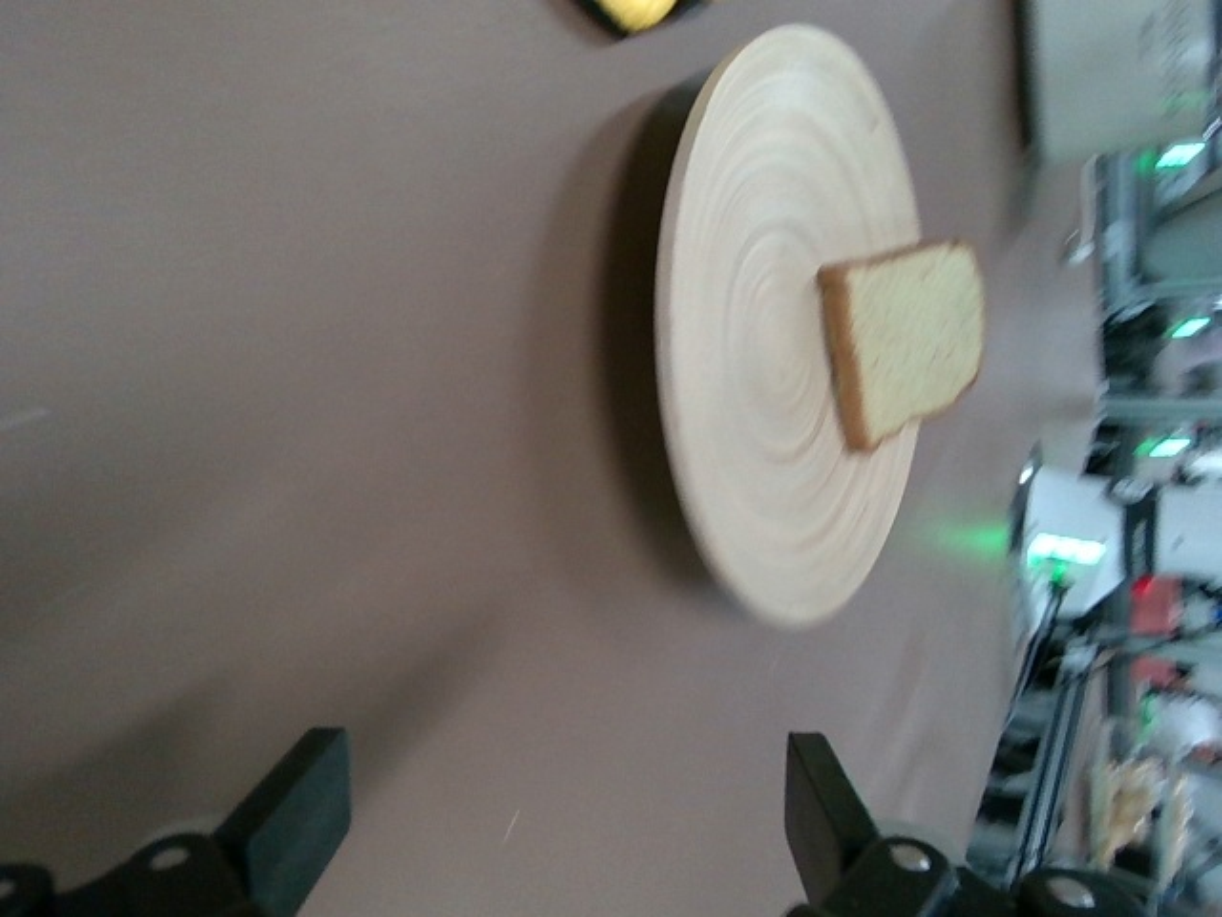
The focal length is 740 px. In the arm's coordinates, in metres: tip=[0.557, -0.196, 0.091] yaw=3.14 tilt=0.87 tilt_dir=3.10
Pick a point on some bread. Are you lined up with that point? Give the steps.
Bread: at (905, 306)
Where the gripper would land if lowered straight down: (349, 652)
Offset right in the picture: about 0.353 m
Offset up in the picture: about 0.122 m
Picture right, in the arm's axes = (cos(yaw), sin(yaw)) = (cos(3.14), sin(3.14)) = (-1.000, 0.002)
Picture up, in the arm's axes = (-sin(yaw), cos(yaw)) = (-0.002, -1.000)
Move = offset right * picture right + offset up * picture up = 0.353 * (-1.000, 0.002) + 0.122 * (-0.002, -1.000) = (-0.353, -0.121) m
New position = tip + move = (0.557, -0.196) + (-0.353, -0.121) = (0.204, -0.317) m
Distance to move = sqrt((-0.353)^2 + (-0.121)^2) = 0.373 m
Lined up (within 0.02 m)? 0.373 >= 0.02, so no
